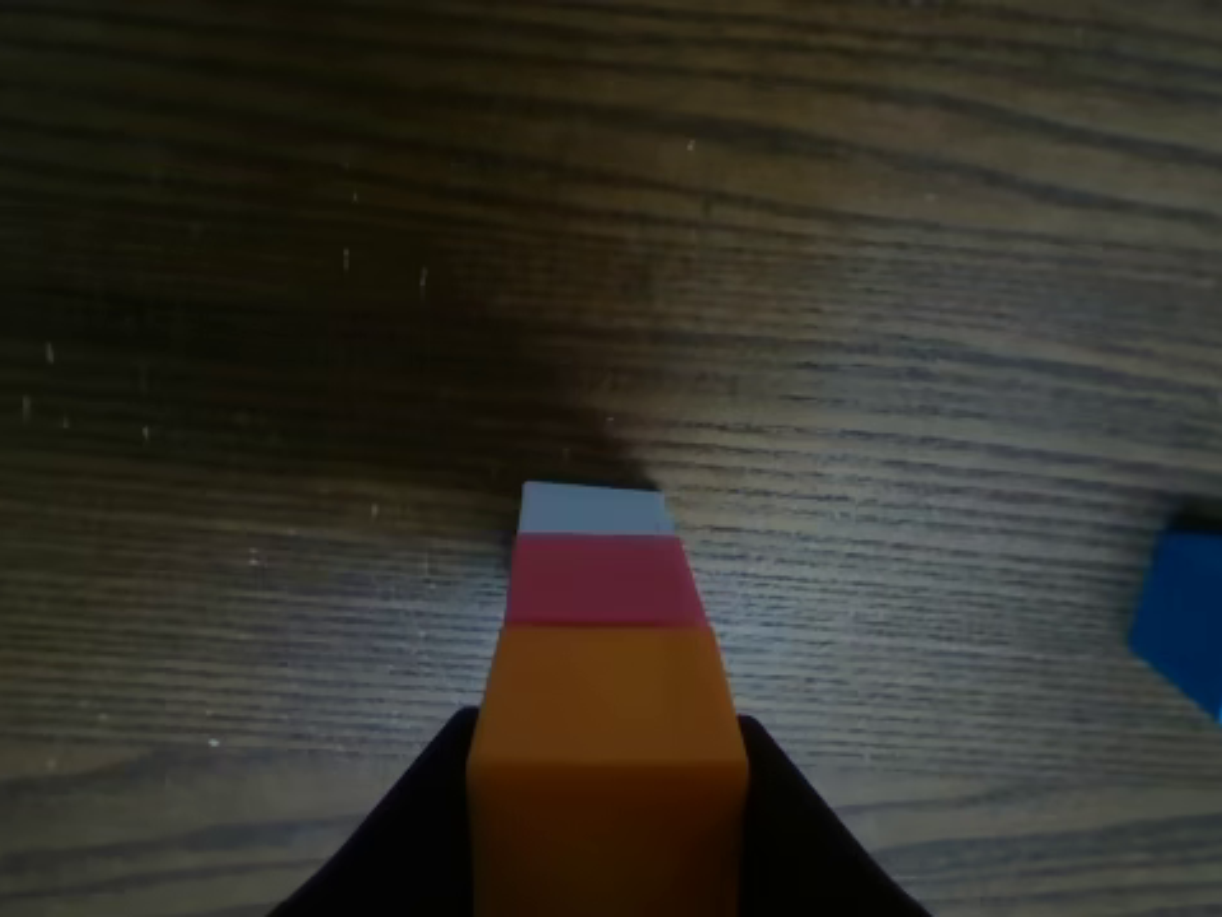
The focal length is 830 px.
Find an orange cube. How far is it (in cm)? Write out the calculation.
Pixel: (604, 762)
Opposite edges: (469, 771), (747, 771)
Apparent size = 747 − 469 = 278 px
Physical size ≈ 2.6 cm
Depth = focal length × physical size ÷ apparent size = 830 × 2.6 ÷ 278 = 7.8 cm
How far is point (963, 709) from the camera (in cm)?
17.0
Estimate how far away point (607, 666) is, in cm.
9.3
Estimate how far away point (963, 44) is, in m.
0.13
